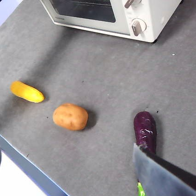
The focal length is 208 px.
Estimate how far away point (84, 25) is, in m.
0.621
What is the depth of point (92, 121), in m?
0.505
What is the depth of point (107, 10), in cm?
50.6
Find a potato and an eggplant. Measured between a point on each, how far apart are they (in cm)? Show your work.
Potato: at (70, 117), depth ≈ 47.5 cm
Eggplant: at (145, 131), depth ≈ 40.1 cm
Difference across the image ≈ 14.7 cm
Depth difference = 47.5 - 40.1 = 7.4 cm
Total distance = sqrt(difference across the image^2 + depth difference^2) = sqrt(14.7^2 + 7.4^2) = 16.5 cm
